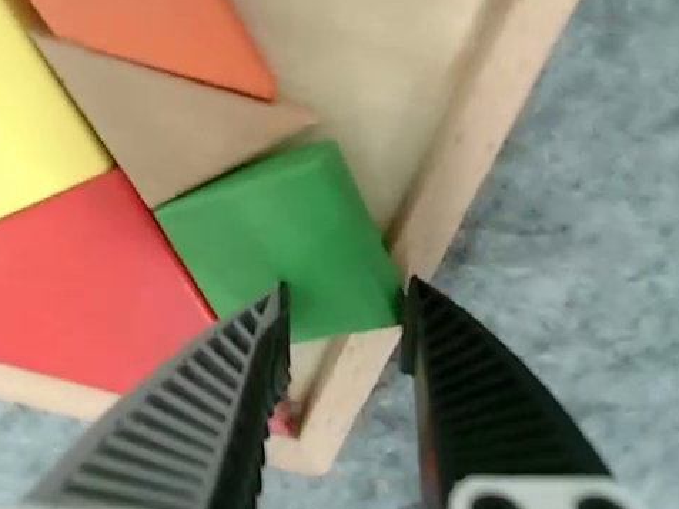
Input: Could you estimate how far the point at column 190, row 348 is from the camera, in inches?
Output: 4.0 in.
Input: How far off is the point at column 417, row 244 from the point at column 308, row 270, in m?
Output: 0.024 m.
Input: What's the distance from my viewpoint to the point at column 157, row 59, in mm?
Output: 107 mm.
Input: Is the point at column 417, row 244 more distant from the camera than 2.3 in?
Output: Yes.
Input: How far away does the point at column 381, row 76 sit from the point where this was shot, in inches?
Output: 4.6 in.
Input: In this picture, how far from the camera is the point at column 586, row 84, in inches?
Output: 4.4 in.
